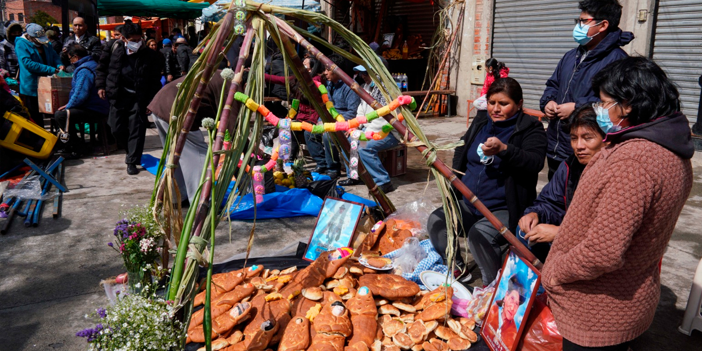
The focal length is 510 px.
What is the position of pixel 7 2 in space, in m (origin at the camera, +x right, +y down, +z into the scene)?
(-24.55, -12.36, 36.53)

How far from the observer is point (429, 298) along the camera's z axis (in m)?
3.06

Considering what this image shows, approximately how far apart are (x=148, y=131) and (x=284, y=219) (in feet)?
18.8

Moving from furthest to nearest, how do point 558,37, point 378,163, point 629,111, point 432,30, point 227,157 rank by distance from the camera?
point 432,30, point 558,37, point 378,163, point 227,157, point 629,111

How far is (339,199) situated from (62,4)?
9.33 m

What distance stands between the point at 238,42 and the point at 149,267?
5.20 meters

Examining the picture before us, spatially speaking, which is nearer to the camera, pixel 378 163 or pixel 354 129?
pixel 354 129

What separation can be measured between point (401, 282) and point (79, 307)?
2.14m

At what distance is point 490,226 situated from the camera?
326 centimetres

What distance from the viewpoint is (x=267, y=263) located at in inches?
151

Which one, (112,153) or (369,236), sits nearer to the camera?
(369,236)

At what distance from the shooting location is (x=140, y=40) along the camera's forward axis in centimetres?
669

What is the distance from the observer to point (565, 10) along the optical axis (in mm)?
8820

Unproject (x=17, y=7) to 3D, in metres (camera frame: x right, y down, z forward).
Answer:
(-24.05, -12.09, 36.91)

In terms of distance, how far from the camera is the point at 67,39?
9.84m

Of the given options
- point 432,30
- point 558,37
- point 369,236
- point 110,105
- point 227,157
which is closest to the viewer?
point 227,157

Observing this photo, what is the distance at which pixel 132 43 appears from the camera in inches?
261

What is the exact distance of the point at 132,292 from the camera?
127 inches

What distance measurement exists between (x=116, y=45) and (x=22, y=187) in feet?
7.18

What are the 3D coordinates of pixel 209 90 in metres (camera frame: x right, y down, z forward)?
(-1.26, -0.76, 4.58)

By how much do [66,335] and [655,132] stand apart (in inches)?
128

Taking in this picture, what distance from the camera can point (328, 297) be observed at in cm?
307

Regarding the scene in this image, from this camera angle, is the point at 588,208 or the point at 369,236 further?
the point at 369,236
